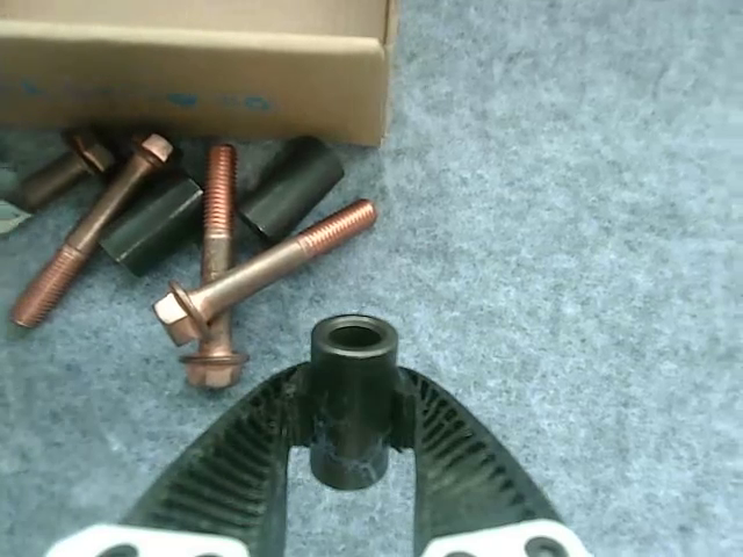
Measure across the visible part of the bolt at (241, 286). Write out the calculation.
True size ≈ 6.4 cm
Edges: (162, 322), (348, 240)
Size in pixels = sqrt((348 - 162)^2 + (322 - 240)^2) = 203 px
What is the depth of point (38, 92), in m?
0.160
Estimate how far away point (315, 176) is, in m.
0.168
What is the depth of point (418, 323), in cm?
17.1
